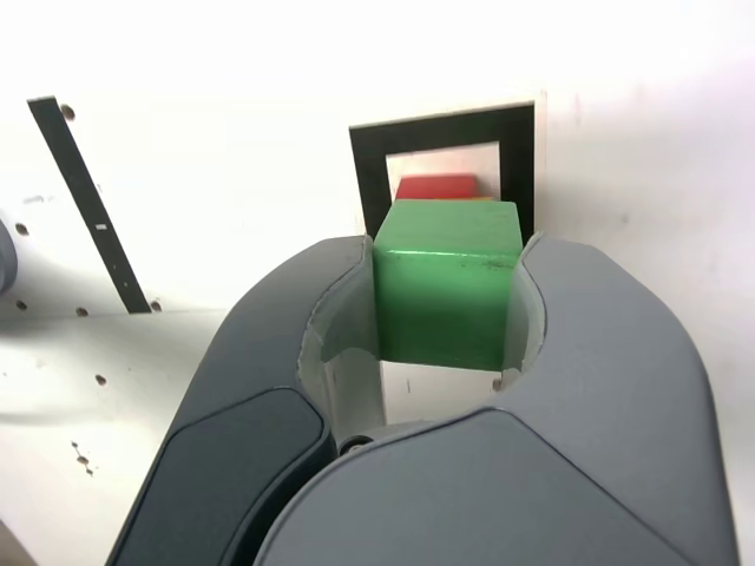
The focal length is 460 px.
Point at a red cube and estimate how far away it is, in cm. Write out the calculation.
Pixel: (435, 185)
Edges: (399, 186), (476, 186)
Size in pixels = 476 - 399 = 77 px
Real size ≈ 4.1 cm
Depth = focal length * real size / size in pixels = 460 * 4.1 / 77 = 24.5 cm
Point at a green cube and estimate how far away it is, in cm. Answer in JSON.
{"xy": [445, 280], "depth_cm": 12.0}
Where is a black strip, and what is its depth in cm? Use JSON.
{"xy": [87, 199], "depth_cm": 29.7}
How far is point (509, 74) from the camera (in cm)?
22.7
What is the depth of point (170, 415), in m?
0.386
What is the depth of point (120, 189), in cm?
29.0
